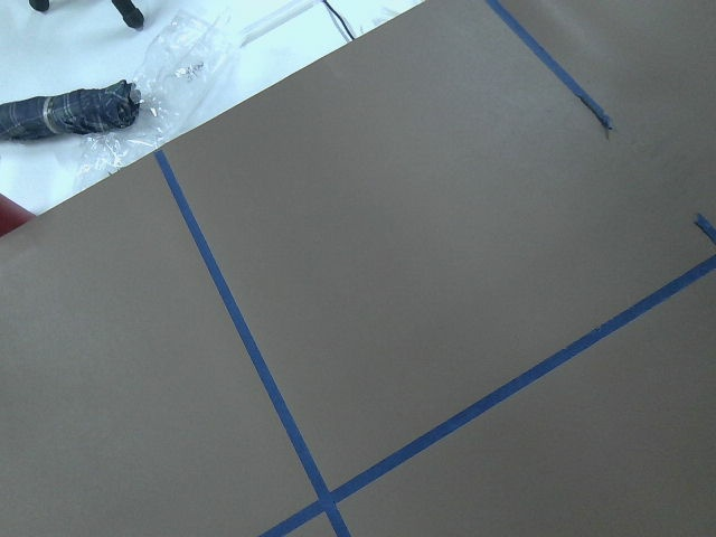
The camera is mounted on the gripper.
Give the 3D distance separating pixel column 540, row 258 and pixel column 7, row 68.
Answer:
0.829 m.
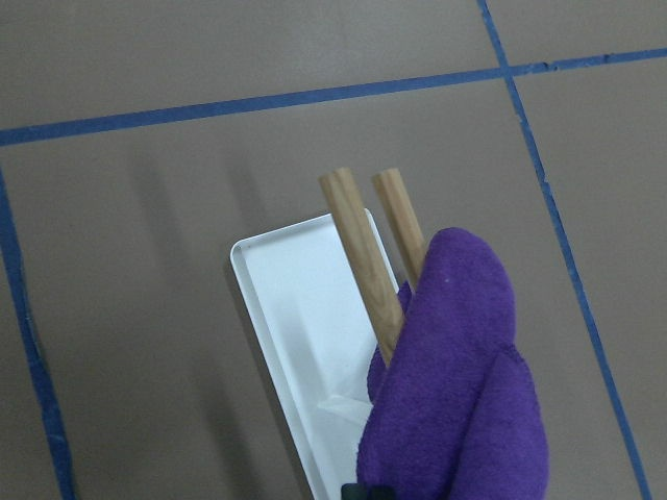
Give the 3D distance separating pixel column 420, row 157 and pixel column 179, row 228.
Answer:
0.194 m.
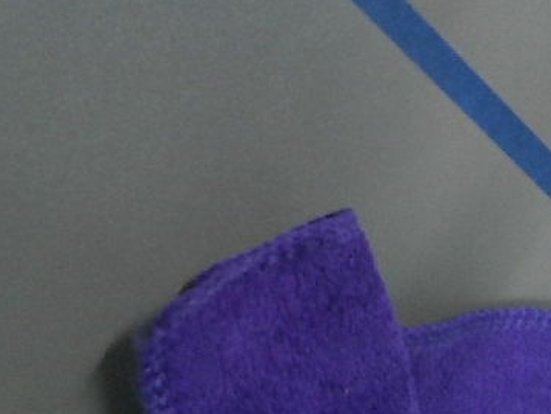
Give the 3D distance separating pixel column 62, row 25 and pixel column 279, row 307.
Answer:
0.075 m.
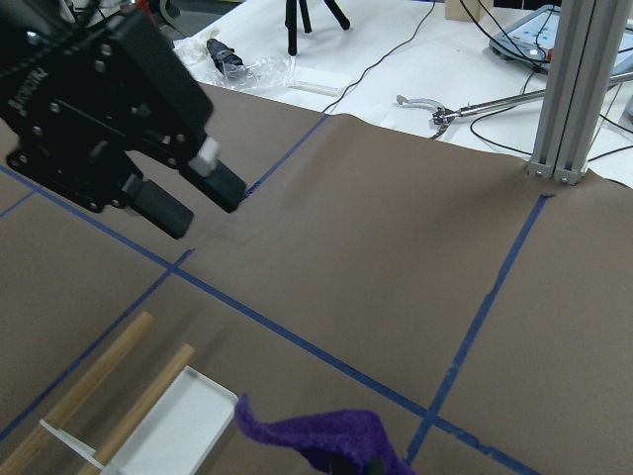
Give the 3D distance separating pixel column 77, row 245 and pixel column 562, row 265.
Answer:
0.705 m.
